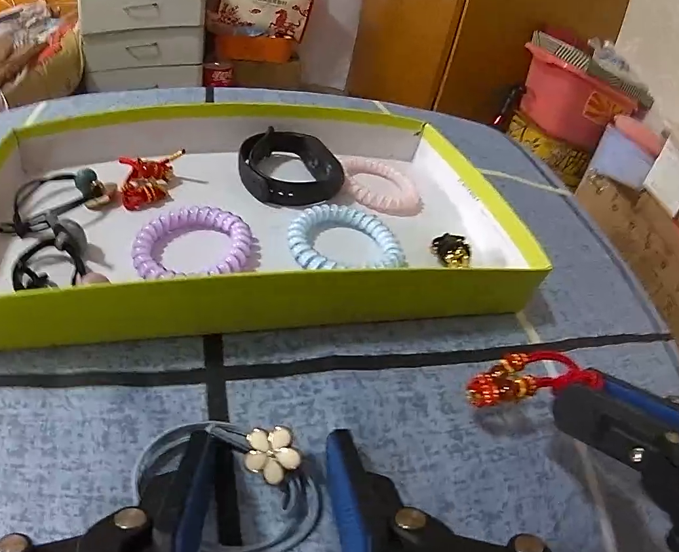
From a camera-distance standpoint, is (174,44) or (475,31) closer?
(475,31)

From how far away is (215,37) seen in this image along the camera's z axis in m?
1.240

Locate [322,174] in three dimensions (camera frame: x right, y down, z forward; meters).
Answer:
(-0.008, -0.057, 0.220)

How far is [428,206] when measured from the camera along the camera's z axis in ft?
0.808

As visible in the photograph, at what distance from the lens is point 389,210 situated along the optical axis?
0.736 feet

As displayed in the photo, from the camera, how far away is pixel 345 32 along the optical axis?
1.530 metres

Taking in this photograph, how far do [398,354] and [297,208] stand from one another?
95 mm

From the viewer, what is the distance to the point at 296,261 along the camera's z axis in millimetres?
179

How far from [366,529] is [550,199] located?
334 mm

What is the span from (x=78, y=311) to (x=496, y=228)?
20.7 cm

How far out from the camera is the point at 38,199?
17.7cm

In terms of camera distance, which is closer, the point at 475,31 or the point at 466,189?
the point at 466,189

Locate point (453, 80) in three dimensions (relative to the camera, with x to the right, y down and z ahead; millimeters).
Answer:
(320, -524, 960)

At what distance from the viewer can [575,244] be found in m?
0.276

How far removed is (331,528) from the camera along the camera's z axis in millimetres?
103

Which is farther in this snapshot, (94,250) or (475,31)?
(475,31)

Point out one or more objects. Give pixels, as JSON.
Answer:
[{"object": "flower hair tie", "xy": [271, 453]}]

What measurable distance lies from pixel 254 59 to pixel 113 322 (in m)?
1.493
